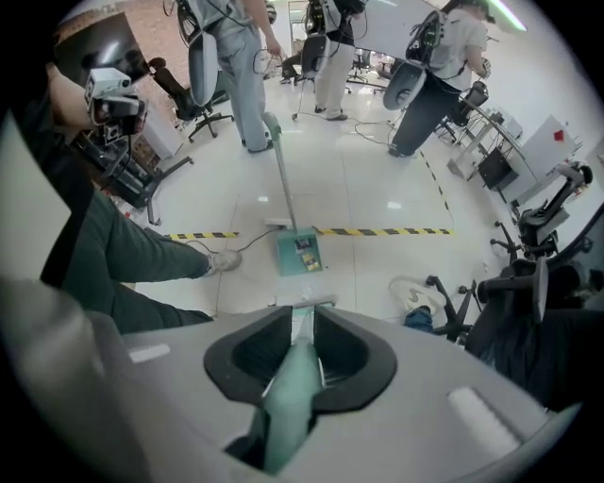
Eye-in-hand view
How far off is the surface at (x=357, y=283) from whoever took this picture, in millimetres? ~755 millimetres.
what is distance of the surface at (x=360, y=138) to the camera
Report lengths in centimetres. ~122.2 centimetres.
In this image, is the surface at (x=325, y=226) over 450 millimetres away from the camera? Yes.
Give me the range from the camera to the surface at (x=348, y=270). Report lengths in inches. ~30.9 inches.
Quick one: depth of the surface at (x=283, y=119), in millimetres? ~1392 millimetres.
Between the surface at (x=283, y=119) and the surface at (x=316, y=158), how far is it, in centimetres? ~87.9 centimetres.
